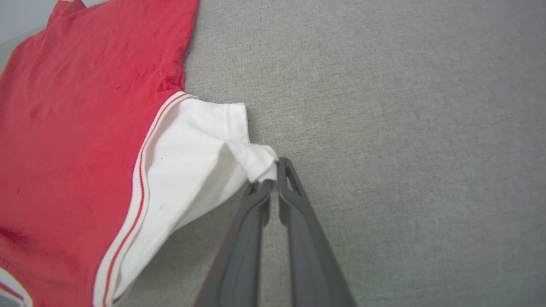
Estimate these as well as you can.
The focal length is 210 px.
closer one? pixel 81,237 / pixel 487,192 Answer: Pixel 487,192.
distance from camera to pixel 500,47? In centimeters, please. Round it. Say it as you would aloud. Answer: Seventeen centimetres.
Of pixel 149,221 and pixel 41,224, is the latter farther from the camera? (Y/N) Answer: Y.
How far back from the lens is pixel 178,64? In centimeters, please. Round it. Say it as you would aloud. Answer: Twenty-one centimetres.
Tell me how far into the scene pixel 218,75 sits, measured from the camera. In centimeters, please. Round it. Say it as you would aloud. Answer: Twenty centimetres.
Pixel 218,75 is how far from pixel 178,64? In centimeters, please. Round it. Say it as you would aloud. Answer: Five centimetres.
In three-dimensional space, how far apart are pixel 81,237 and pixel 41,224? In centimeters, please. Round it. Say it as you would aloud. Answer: Five centimetres.
